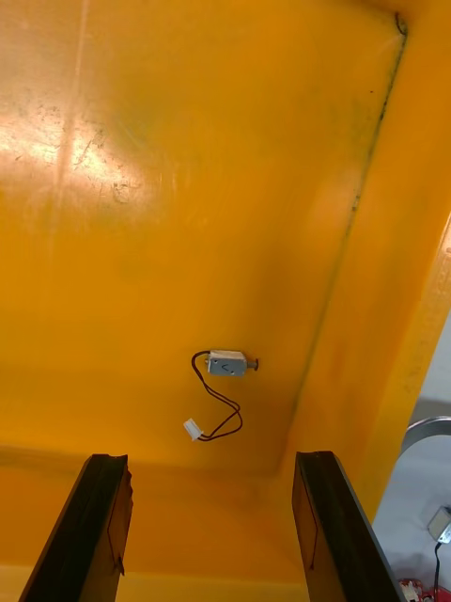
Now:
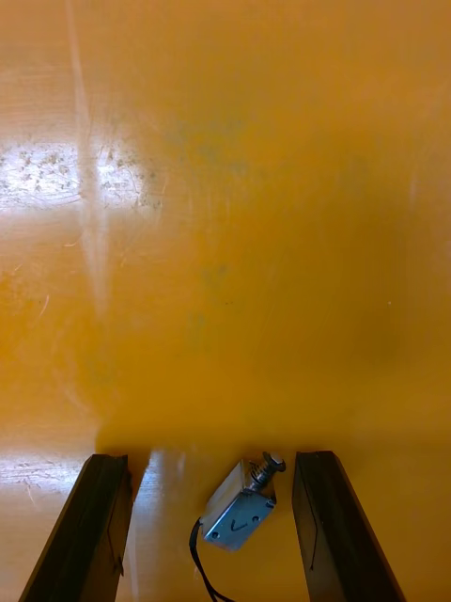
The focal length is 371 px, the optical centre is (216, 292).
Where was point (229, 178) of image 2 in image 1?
[136, 143]
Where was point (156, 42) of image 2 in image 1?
[116, 72]
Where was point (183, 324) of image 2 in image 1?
[98, 206]
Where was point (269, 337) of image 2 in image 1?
[138, 224]
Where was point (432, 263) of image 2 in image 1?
[221, 209]
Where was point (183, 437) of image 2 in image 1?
[84, 267]
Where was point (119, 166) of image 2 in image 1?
[86, 121]
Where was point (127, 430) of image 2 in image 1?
[55, 255]
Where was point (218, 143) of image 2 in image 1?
[134, 125]
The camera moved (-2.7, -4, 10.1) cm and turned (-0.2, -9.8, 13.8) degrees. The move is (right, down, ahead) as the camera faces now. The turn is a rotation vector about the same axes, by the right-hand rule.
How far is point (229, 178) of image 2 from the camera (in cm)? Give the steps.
Match in image 1: (136, 143)
Lens distortion: small
Without the rotation = (136, 143) rotated by (0.2, 9.8, -13.8) degrees = (168, 161)
Parallax in x = 168 - 229 = -61 px
Pixels from centre = 168 - 216 = -48 px
Depth = (focal length * move right - pixels from centre * move ahead) / parallax = (371 * (-2.7) - (-48) * 10.1) / (-61) = (-1001.7 - (-484.8)) / (-61) = -516.9 / (-61) = 8.5 cm
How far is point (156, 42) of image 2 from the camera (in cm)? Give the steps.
Match in image 1: (116, 72)
Lens distortion: small
Without the rotation = (116, 72) rotated by (0.2, 9.8, -13.8) degrees = (134, 101)
Parallax in y = 101 - 42 = 59 px
Pixels from centre = 101 - 292 = -191 px
Depth = (focal length * move down - pixels from centre * move ahead) / parallax = (371 * (-4) - (-191) * 10.1) / 59 = (-1484 - (-1929.1)) / 59 = 445.1 / 59 = 7.5 cm
